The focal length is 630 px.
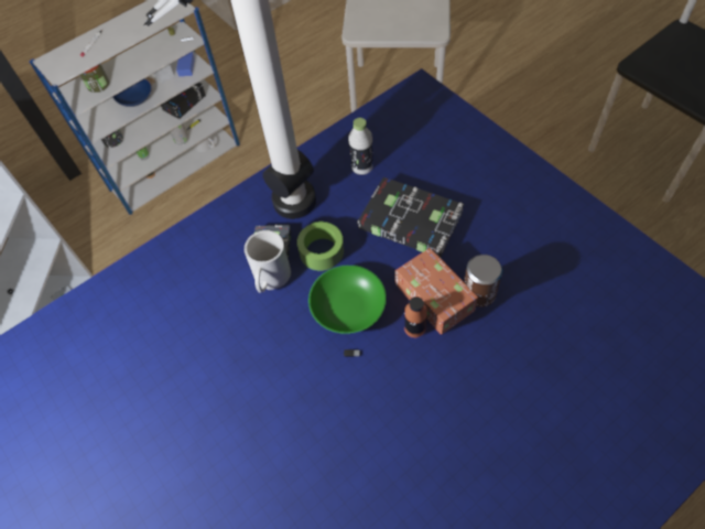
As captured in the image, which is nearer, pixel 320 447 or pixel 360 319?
pixel 320 447

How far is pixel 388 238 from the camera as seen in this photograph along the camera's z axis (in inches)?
59.41

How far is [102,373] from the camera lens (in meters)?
1.37

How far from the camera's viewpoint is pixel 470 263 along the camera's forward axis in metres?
1.33

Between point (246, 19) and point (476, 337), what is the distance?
78.8 centimetres

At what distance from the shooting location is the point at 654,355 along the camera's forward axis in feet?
4.32

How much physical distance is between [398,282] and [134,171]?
1.67 metres

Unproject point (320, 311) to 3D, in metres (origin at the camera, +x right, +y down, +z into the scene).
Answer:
(-0.072, 0.104, 1.402)

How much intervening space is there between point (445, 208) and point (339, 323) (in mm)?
382

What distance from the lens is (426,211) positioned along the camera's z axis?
1.51 meters

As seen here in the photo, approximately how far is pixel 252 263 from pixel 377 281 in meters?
0.28

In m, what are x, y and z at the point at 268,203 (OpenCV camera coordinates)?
(-0.213, -0.155, 1.590)

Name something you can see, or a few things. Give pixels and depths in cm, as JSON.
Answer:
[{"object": "bottle", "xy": [415, 317], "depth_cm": 129.8}, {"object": "box", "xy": [436, 290], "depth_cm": 135.8}, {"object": "book", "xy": [411, 216], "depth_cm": 150.2}]

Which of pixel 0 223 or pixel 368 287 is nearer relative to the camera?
pixel 368 287

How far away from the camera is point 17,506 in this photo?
1233mm

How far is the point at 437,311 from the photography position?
52.42 inches

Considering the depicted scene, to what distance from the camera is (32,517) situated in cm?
122.0
